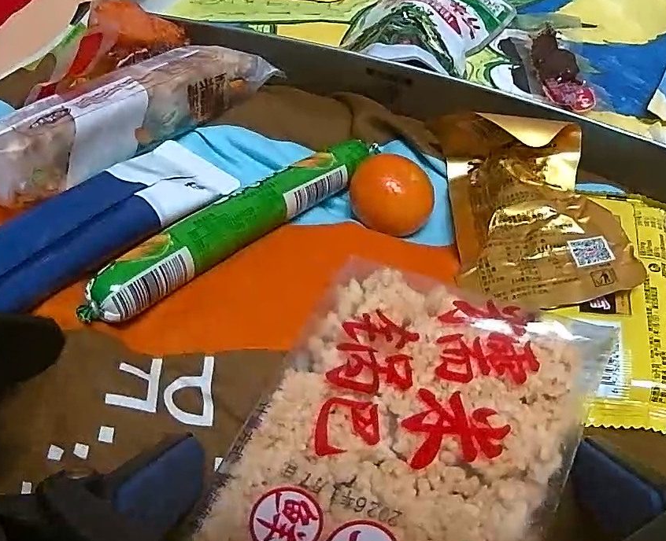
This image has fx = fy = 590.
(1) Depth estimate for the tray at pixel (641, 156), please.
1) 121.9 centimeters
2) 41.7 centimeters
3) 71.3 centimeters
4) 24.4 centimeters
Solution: 4
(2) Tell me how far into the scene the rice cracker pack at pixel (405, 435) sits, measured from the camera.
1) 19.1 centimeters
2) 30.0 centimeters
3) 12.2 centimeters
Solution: 3
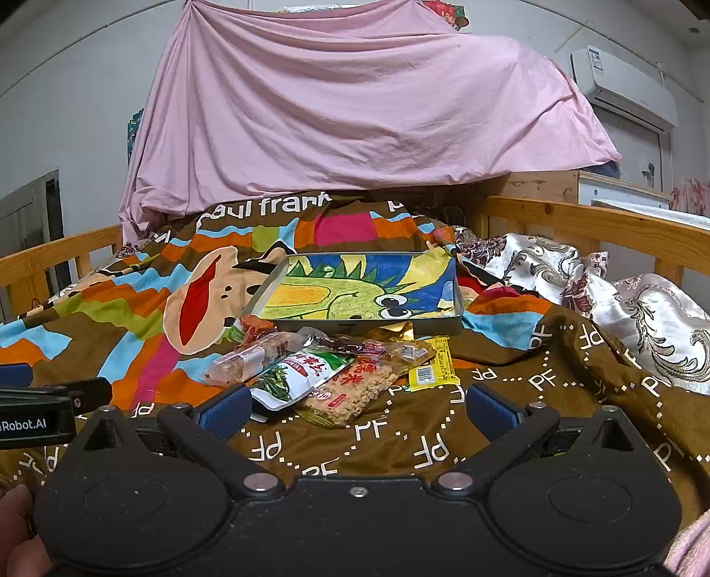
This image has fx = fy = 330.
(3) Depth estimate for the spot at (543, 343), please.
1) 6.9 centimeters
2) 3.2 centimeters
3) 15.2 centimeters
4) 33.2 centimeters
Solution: 4
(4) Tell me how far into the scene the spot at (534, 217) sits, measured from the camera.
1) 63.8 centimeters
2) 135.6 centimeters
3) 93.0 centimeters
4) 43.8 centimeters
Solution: 1
